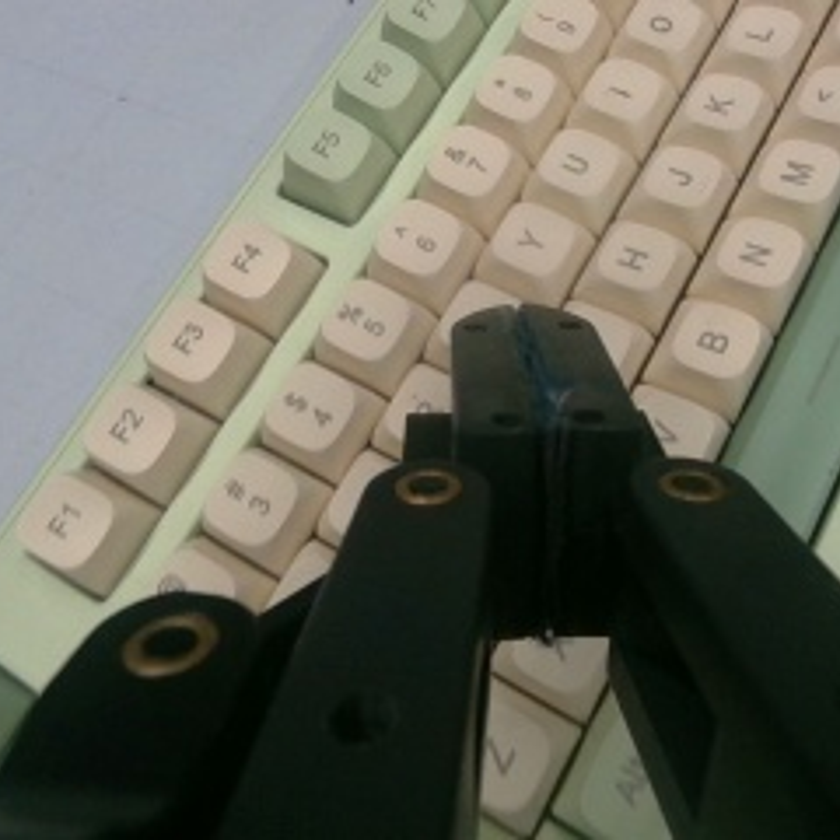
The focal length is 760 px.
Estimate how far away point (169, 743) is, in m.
0.052
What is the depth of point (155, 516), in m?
0.138
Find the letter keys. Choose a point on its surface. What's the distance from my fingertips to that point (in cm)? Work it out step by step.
Where the fingertips would meet: pixel (510, 388), depth ≈ 10.8 cm
Letter keys: pixel (610, 246), depth ≈ 13.9 cm
Ahead = object depth - fingertip depth = 13.9 - 10.8 = 3.1 cm
Right of the fingertips ≈ 2.0 cm
Down from the fingertips ≈ -2.7 cm
Straight-line distance = sqrt(ahead^2 + right^2 + down^2) = sqrt(3.1^2 + 2.0^2 + (-2.7)^2) = 4.6 cm
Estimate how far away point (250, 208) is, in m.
0.158
